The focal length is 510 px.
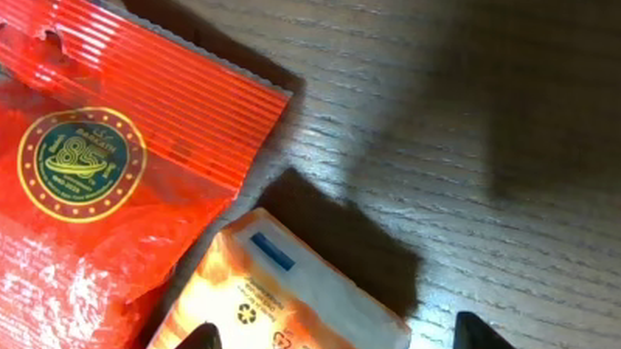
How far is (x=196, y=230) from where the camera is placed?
0.117m

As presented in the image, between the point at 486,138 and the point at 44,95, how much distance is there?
0.106m

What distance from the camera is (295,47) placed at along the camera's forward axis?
0.122 metres

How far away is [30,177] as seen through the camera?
0.117m

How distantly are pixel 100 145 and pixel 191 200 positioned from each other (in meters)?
0.026

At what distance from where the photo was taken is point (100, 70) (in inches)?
4.79

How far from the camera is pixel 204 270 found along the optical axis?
0.386ft

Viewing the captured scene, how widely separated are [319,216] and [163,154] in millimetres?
42

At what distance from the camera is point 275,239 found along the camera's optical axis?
0.412ft

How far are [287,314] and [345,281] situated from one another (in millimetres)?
22

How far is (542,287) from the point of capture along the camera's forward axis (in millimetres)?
118

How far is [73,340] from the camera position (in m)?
0.123

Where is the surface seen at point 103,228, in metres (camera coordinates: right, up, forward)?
(-0.047, -0.012, 0.115)

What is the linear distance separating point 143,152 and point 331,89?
0.046 meters

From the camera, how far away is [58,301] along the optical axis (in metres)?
0.120

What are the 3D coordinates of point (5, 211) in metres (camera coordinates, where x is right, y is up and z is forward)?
(-0.071, -0.009, 0.118)

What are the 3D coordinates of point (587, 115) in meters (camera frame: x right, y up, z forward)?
(0.060, 0.013, 0.106)

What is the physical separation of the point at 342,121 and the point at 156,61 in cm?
4.6
